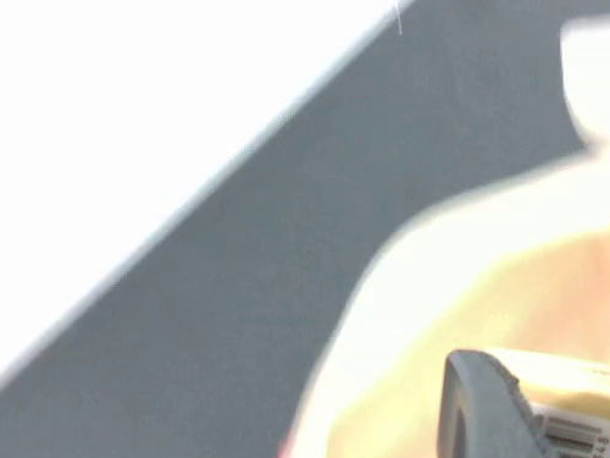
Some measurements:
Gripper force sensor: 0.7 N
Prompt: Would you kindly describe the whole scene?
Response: The view is blurry, with a dark grey surface running diagonally across it and a bright white area at the upper left. On the right is a pale, rounded object with a yellow-orange interior, and a smaller white shape sits at the upper right. A grey piece, probably part of the gripper, is in sharper focus at the lower right.

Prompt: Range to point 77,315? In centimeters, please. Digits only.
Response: 39.2

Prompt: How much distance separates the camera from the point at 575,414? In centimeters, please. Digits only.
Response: 11.4

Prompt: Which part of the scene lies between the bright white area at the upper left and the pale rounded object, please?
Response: The dark grey surface

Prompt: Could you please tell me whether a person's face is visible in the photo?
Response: No, there is no face in view.

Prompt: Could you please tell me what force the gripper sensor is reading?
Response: The gripper force sensor reads 0.7 N.

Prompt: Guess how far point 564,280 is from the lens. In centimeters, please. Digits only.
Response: 35.4

